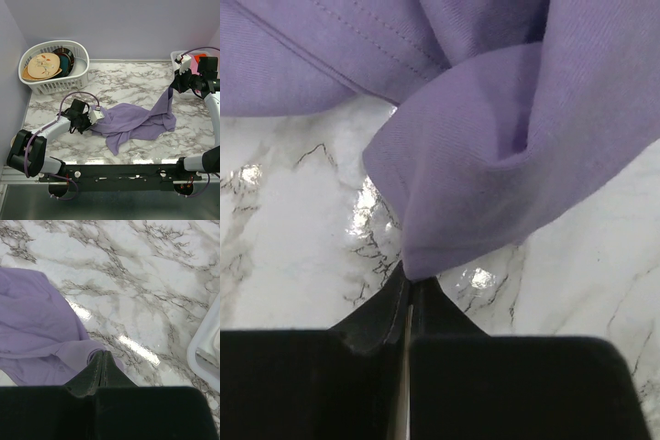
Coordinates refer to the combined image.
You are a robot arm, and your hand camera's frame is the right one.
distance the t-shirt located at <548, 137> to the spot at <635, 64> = 1 inch
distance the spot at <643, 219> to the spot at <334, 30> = 5 inches
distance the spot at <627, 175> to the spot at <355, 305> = 5 inches
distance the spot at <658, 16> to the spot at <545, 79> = 1 inch
